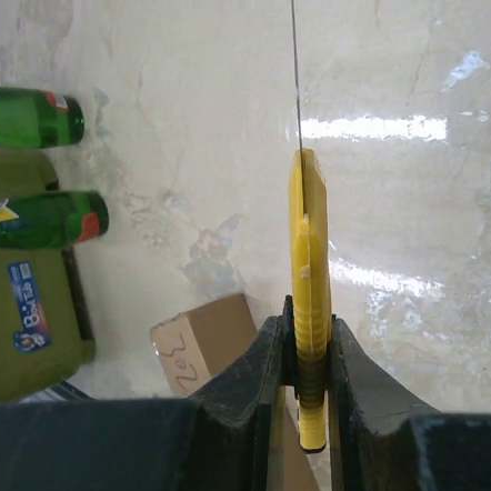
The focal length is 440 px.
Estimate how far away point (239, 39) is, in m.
0.37
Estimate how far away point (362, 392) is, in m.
0.08
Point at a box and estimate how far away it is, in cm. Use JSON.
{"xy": [196, 343], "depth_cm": 38.7}
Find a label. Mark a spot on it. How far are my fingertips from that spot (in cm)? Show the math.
Where the fingertips would meet: pixel (307, 326), depth ≈ 14.9 cm
Label: pixel (34, 338), depth ≈ 57.7 cm
Forward = object depth - fingertip depth = 57.7 - 14.9 = 42.8 cm
Right of the fingertips ≈ -36.8 cm
Down from the fingertips ≈ 6.9 cm
Straight-line distance = sqrt(forward^2 + right^2 + down^2) = sqrt(42.8^2 + (-36.8)^2 + 6.9^2) = 56.9 cm
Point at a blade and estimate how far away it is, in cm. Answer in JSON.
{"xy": [292, 19], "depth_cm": 33.6}
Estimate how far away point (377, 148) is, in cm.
32.0
